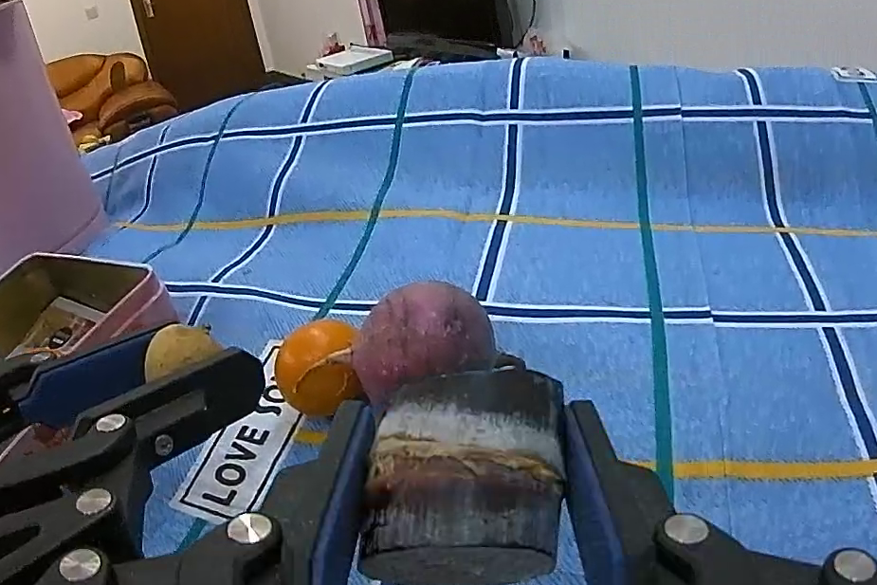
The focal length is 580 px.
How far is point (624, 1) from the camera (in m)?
1.427
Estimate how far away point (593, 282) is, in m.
0.263
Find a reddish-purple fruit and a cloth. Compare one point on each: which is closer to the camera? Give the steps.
Reddish-purple fruit: pixel (420, 331), depth ≈ 18.5 cm
Cloth: pixel (684, 245), depth ≈ 27.8 cm
Compare the depths: 18.5 < 27.8
Closer to the camera: reddish-purple fruit
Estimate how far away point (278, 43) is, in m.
3.811
